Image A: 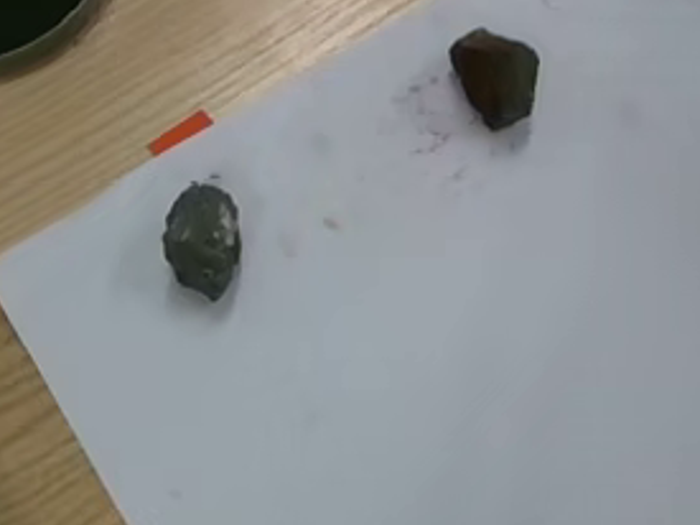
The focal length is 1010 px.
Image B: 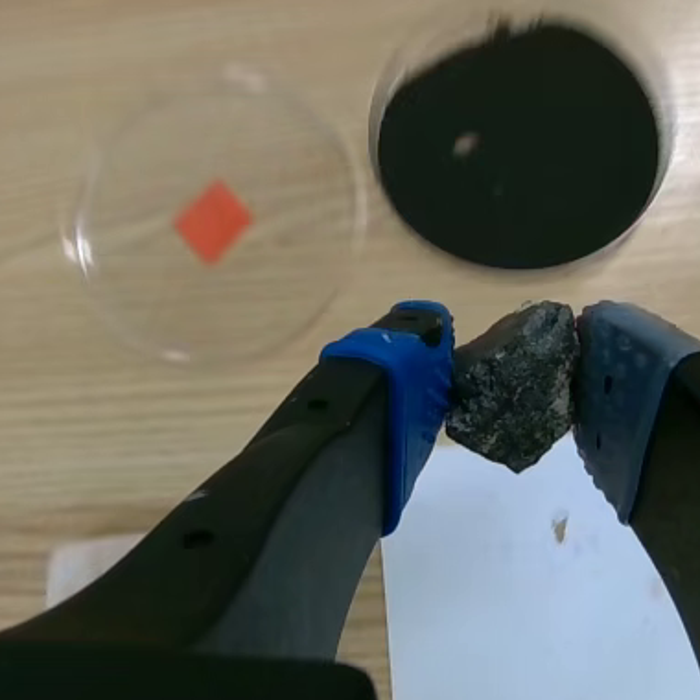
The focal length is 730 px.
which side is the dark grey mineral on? right
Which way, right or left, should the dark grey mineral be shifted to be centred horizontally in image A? right
